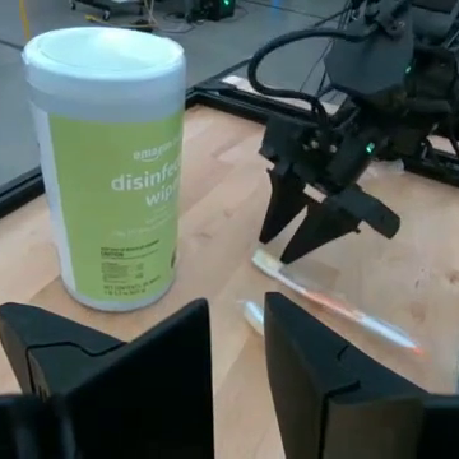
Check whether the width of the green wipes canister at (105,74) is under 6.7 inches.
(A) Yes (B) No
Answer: A
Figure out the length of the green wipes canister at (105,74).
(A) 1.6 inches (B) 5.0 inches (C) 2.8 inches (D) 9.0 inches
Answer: D
